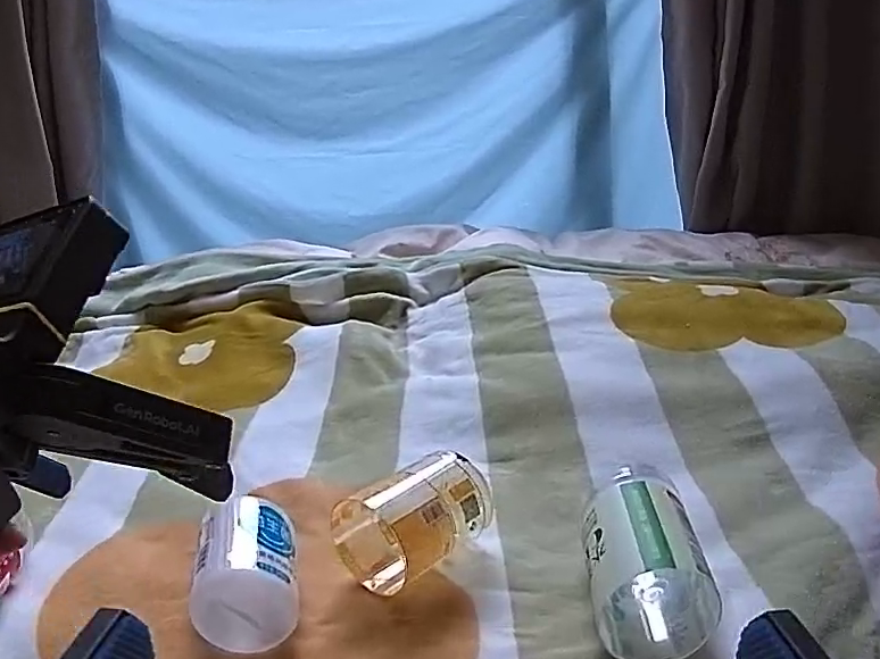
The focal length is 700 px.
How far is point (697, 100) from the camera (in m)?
1.020
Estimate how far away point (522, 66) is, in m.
1.145
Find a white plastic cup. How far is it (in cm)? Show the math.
Position in the image: (246, 585)
Opposite edges: (193, 574), (296, 574)
Size in the image = 296 - 193 = 103 px
Real size ≈ 5.6 cm
Depth = focal length × real size / size in the image = 700 × 5.6 / 103 = 38.1 cm
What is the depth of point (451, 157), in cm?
121.4
